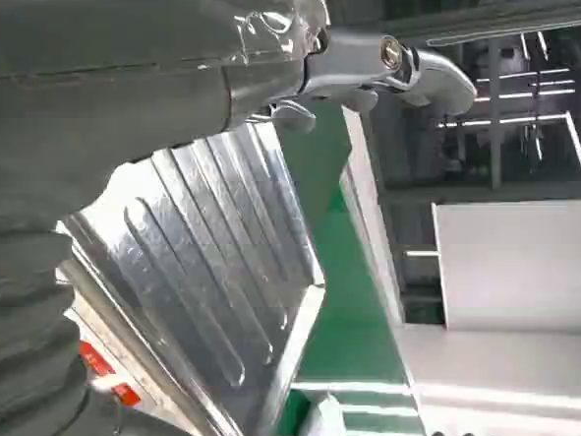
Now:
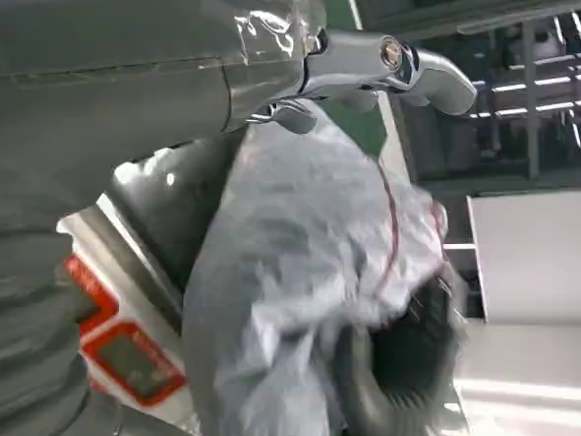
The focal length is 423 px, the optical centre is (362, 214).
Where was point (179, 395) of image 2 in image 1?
hidden
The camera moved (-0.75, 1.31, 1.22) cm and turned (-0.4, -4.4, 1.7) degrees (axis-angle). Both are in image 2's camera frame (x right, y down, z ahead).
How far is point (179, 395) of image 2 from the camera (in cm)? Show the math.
Same point in image 1: hidden, so can't triangulate
Depth by eye ≈ 25.5 cm
